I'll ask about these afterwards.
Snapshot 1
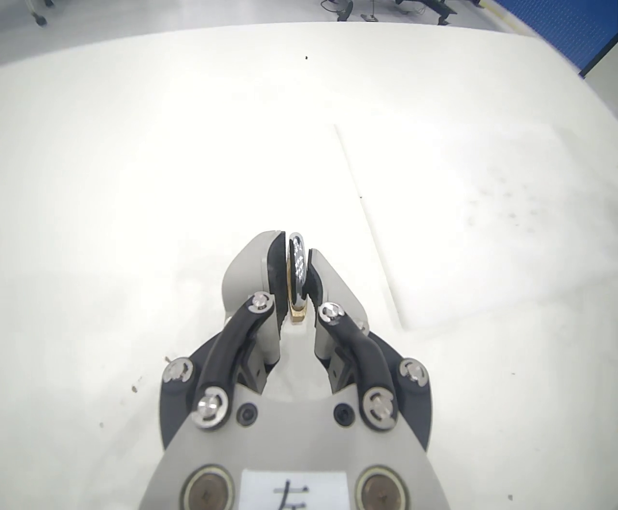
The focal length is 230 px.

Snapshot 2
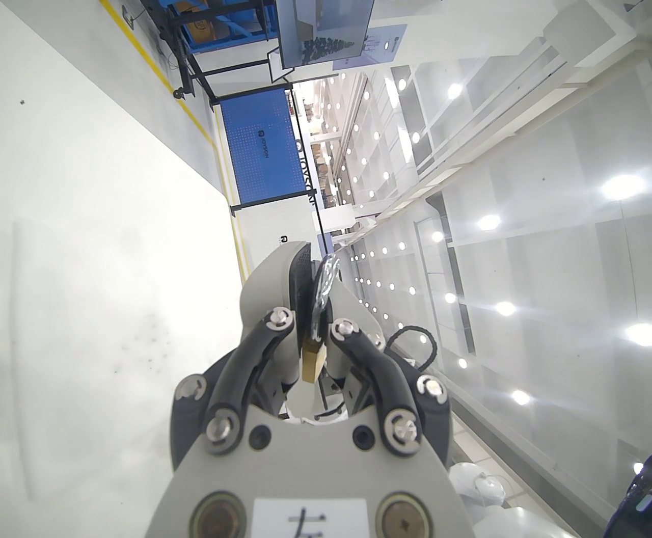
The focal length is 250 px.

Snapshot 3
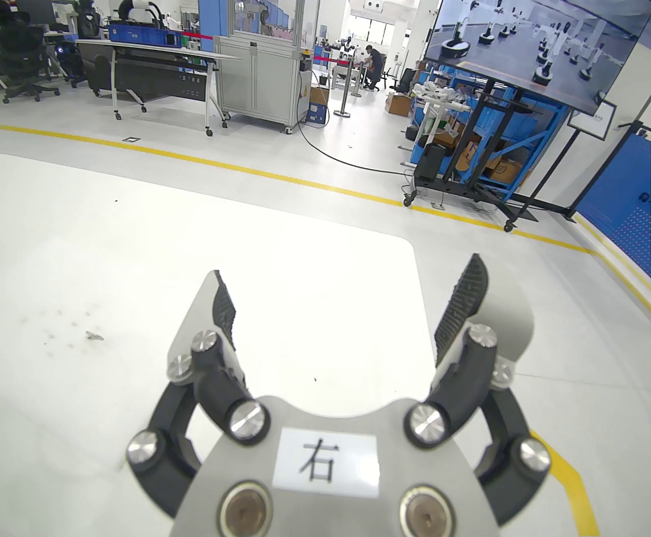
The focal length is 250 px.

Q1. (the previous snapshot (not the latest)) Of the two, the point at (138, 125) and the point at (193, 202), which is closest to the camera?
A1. The point at (138, 125).

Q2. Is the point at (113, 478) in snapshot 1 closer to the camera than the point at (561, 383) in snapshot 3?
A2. Yes.

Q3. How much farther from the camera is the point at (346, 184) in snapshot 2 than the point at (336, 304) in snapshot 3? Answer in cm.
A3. 726.0cm.

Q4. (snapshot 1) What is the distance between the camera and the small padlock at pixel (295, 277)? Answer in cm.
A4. Around 11.2cm.

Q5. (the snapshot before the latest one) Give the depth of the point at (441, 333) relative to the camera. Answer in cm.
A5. Around 645.8cm.

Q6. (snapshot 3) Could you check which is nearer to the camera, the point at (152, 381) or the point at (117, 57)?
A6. The point at (152, 381).

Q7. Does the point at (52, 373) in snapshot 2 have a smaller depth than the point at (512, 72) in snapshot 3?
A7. Yes.

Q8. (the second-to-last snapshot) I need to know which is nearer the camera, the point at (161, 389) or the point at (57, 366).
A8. The point at (57, 366).

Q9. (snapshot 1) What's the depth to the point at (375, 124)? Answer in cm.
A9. Around 23.0cm.

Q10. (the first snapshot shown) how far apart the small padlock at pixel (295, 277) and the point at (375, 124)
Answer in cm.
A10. Around 20.2cm.

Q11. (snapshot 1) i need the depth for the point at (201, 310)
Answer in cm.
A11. Around 15.1cm.

